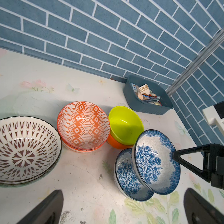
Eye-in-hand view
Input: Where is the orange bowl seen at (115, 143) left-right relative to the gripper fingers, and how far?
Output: I'd say 19 millimetres to the left.
